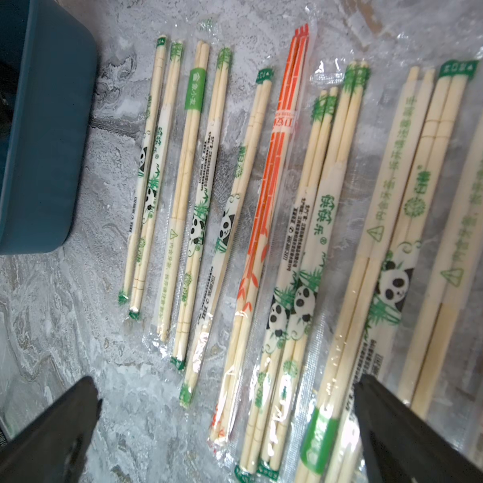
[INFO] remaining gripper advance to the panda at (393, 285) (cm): 3.5
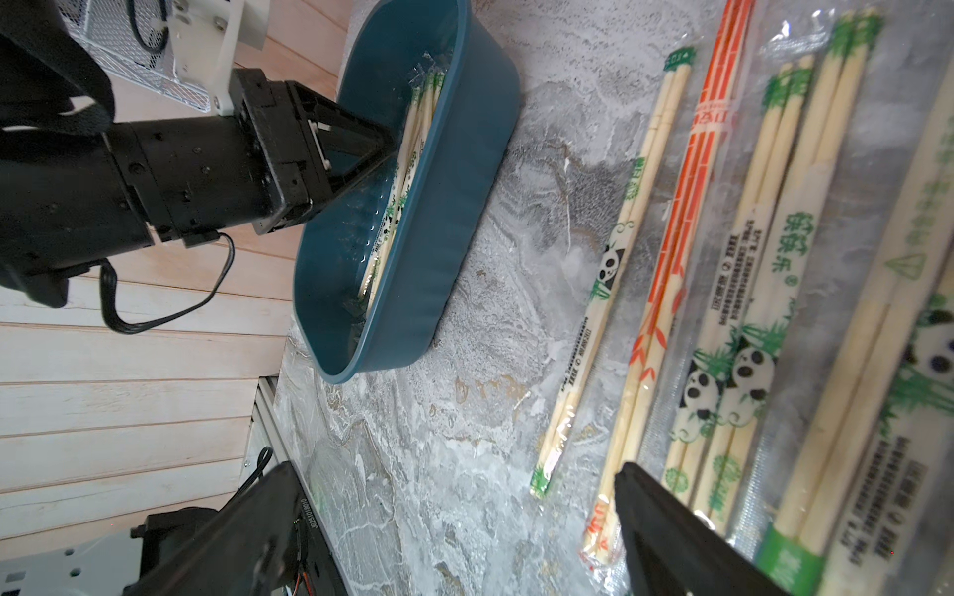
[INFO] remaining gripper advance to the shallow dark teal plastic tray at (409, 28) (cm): 24.7
